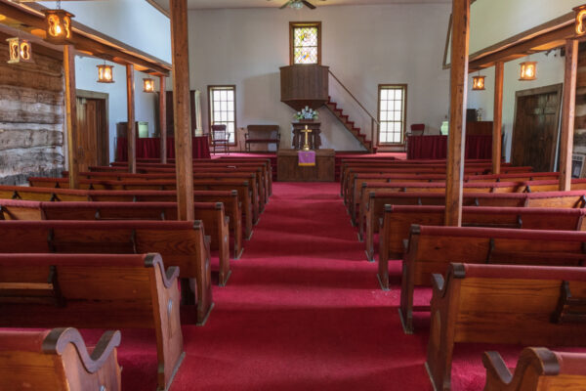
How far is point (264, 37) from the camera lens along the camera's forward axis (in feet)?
46.4

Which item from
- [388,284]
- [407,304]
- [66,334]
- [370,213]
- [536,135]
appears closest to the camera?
[66,334]

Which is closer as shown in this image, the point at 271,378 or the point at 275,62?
the point at 271,378

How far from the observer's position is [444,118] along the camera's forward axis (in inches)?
564

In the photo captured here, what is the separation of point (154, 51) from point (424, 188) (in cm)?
889

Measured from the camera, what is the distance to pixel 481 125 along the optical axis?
1167cm

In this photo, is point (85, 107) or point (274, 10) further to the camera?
point (274, 10)

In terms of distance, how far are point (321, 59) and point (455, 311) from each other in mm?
13029

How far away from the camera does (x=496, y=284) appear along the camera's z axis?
6.73 feet

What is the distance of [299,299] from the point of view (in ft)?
11.2

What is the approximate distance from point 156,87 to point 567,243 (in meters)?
13.3

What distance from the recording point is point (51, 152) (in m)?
8.41

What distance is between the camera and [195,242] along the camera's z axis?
2939 mm

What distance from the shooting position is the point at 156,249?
9.68 feet

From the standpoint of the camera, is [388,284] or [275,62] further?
[275,62]

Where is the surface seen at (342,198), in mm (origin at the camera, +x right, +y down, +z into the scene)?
(848, 59, 7648)

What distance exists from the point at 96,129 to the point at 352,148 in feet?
25.4

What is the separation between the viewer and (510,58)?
7094 millimetres

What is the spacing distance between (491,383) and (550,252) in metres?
1.61

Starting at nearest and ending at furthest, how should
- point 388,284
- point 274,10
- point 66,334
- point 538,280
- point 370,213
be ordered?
1. point 66,334
2. point 538,280
3. point 388,284
4. point 370,213
5. point 274,10

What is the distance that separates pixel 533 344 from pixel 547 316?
197 millimetres

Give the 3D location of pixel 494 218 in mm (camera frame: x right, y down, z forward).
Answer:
(1610, 183, 3549)

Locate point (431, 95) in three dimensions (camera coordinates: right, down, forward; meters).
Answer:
(4.41, -3.19, 14.19)
